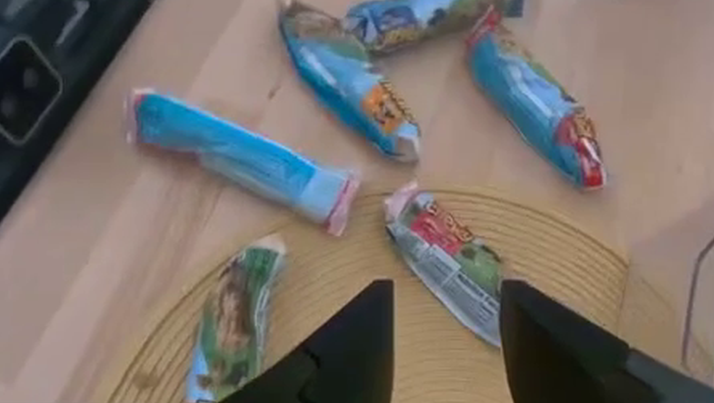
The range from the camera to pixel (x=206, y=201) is 29 cm.
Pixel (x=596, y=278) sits 30 cm from the camera.
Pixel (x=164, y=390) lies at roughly 25 cm from the camera.
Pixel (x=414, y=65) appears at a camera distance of 34 cm.
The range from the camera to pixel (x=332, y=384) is 6 cm.
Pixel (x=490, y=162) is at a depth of 32 cm.
